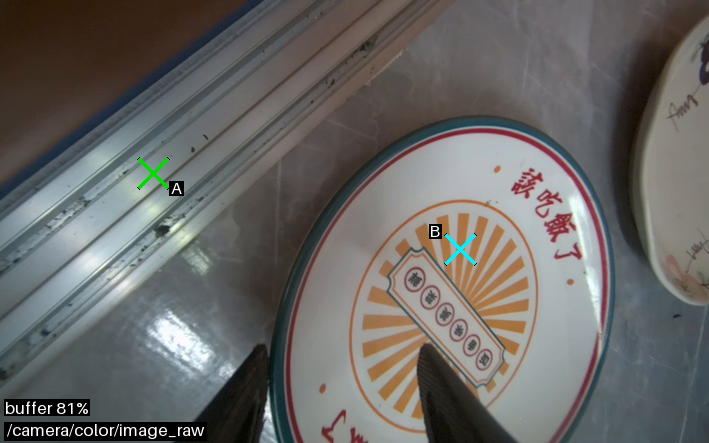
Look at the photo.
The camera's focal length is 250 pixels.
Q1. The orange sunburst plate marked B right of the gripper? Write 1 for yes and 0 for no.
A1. 1

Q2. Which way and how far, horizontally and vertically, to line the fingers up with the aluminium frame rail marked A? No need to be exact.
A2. 3 in left; 2 in up

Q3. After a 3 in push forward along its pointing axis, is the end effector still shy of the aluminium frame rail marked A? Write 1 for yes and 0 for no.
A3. 0

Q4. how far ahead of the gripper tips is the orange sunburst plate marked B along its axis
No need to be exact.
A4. 2 in

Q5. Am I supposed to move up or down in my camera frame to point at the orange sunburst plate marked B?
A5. up

